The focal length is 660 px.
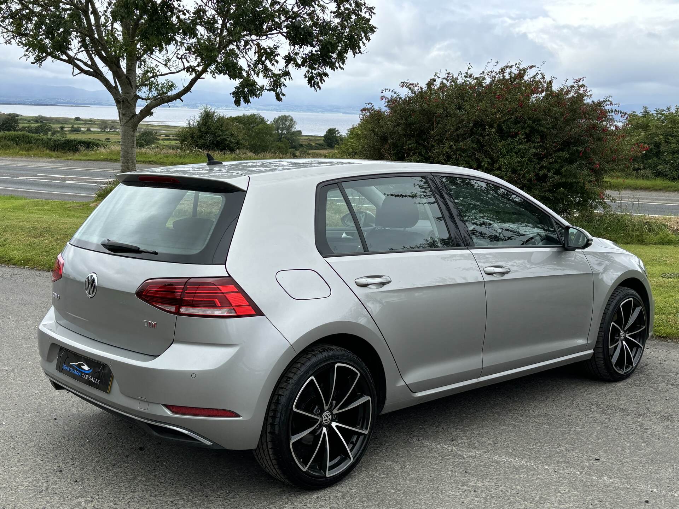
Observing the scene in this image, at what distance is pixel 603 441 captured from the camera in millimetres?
4027

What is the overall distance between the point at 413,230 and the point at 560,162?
31.6ft

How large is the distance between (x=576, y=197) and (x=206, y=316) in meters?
11.7

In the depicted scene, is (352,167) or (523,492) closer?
(523,492)

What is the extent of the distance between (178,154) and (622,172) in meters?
25.8

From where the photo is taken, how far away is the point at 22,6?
528 inches

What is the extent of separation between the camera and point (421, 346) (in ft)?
12.5

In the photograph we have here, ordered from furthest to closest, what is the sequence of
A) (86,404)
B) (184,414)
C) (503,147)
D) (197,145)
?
(197,145), (503,147), (86,404), (184,414)

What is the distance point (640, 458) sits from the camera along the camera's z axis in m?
3.79

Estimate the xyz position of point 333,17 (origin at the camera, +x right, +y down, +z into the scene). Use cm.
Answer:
(-12, -494, 1380)

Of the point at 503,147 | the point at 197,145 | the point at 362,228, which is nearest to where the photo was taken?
the point at 362,228

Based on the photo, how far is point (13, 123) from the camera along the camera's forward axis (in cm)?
6034

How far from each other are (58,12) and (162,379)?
11828 mm

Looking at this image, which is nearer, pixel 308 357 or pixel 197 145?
pixel 308 357

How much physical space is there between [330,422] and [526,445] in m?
1.29

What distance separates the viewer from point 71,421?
426cm

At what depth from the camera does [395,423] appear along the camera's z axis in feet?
14.3

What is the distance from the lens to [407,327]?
3.71 metres

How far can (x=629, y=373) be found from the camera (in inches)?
207

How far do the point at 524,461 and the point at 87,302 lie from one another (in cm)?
256

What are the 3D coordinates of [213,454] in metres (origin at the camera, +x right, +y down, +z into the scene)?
(-0.74, 1.17, 3.88)

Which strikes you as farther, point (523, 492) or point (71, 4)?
point (71, 4)

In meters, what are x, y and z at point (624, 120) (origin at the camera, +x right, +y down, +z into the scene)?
(5.77, -2.73, 13.42)
